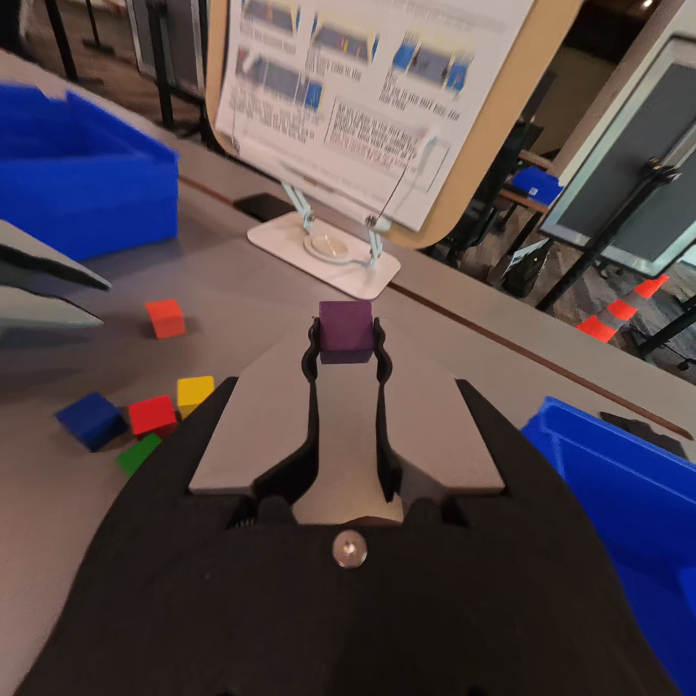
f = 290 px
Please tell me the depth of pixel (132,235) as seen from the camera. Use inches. about 13.7 in
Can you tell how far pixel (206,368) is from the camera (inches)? about 10.8 in
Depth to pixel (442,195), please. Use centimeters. about 28.6 cm
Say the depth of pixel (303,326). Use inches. about 13.8 in
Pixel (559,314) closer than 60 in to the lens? no
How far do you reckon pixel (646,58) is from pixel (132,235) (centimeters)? about 630.0 cm
